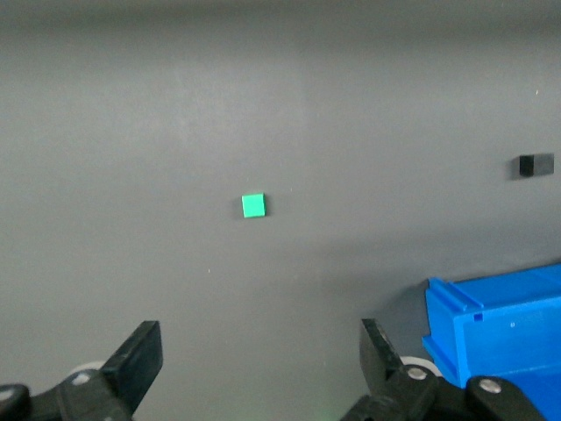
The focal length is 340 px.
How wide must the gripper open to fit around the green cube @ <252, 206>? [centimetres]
~4.2 cm

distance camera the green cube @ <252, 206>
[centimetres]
~60.0 cm

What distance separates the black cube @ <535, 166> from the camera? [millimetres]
~589 mm

